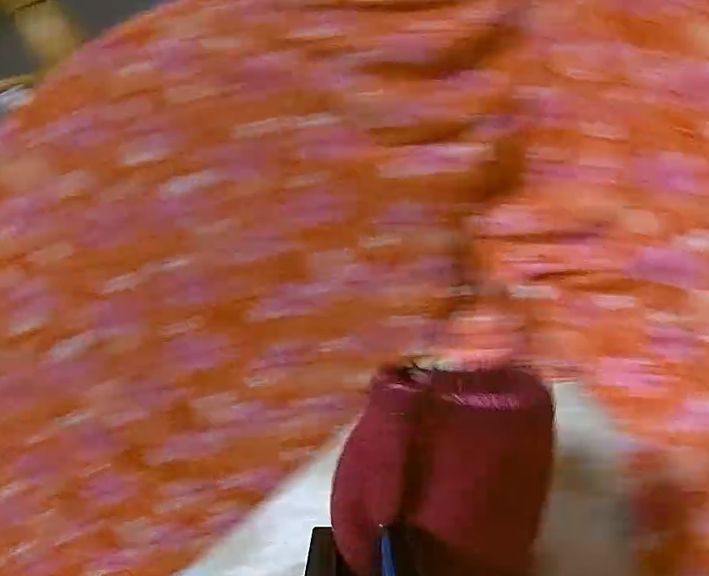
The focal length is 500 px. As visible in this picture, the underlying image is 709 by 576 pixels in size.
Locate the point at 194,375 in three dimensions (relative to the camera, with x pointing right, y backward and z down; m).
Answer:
(-0.130, -0.387, 0.068)

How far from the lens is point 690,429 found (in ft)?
0.755

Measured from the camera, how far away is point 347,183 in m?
0.389

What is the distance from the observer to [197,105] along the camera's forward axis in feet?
1.137

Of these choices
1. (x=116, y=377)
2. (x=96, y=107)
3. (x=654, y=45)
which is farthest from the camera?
(x=116, y=377)

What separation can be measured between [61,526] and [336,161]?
0.402m

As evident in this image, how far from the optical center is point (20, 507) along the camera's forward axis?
0.349 metres

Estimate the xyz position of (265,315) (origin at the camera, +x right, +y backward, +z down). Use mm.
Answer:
(-71, -397, 21)

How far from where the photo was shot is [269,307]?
0.397 meters

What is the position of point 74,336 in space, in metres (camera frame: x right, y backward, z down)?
(-0.219, -0.348, 0.027)

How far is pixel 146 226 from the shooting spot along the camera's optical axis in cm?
35.3

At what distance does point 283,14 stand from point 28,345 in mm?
323

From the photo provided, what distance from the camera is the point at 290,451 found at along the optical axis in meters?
0.429

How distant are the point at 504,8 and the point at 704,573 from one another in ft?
1.313

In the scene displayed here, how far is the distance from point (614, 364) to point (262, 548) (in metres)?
0.304

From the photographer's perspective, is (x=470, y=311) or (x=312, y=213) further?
(x=470, y=311)

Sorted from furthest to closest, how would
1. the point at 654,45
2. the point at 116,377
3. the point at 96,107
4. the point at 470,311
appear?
the point at 470,311 > the point at 116,377 > the point at 96,107 > the point at 654,45

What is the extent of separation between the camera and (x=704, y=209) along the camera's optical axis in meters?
0.250

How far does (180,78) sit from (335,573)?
1.166 ft

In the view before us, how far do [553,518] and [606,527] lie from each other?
0.037 metres

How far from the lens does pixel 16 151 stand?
31.2cm

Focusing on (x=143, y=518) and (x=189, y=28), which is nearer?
(x=189, y=28)

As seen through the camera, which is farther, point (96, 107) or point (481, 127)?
point (481, 127)
